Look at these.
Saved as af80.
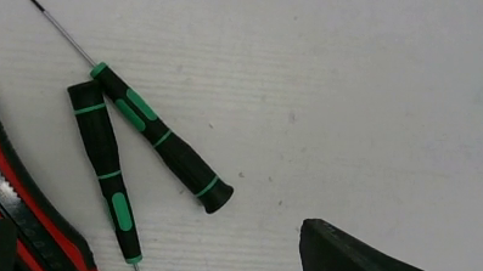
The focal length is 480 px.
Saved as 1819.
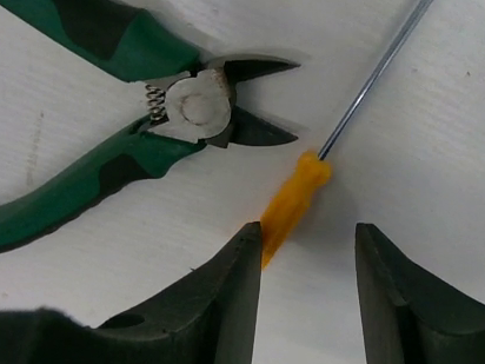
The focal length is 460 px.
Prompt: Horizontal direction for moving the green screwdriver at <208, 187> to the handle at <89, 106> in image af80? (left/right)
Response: Left.

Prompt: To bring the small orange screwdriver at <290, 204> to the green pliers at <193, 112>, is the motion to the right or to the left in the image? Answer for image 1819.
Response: Left.

